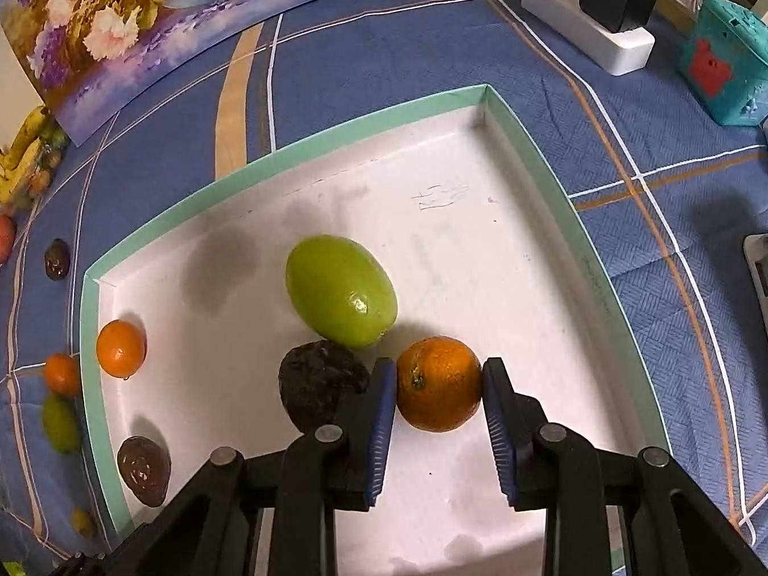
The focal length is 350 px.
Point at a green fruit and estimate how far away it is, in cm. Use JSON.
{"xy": [340, 289], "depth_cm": 12.1}
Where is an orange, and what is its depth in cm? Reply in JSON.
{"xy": [438, 394], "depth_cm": 10.4}
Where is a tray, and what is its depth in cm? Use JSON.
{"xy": [441, 184], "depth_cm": 16.9}
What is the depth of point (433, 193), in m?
0.168
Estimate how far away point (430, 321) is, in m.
0.149
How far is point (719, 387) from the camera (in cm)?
12.7
